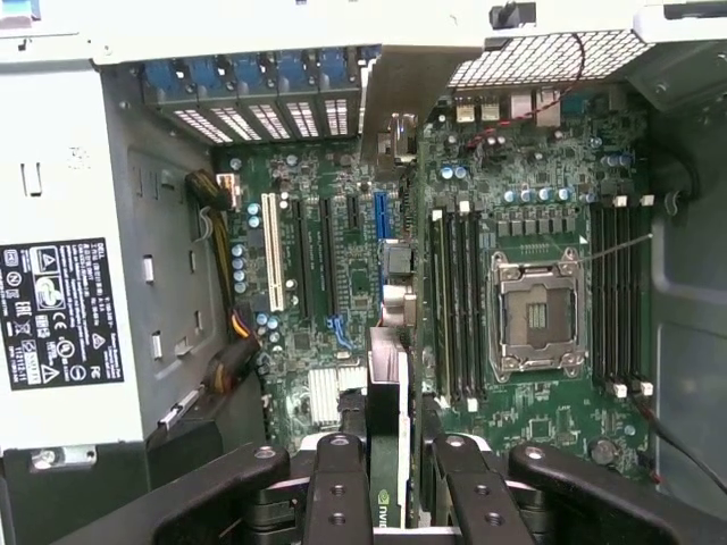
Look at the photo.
In this image, is the spot at <260, 253> over 0.22 meters away from the camera?

Yes.

In this image, is the spot at <401, 478> over 0.23 meters away from the camera?

No.

In this image, is the spot at <596, 259> over 0.15 meters away from the camera?

Yes.

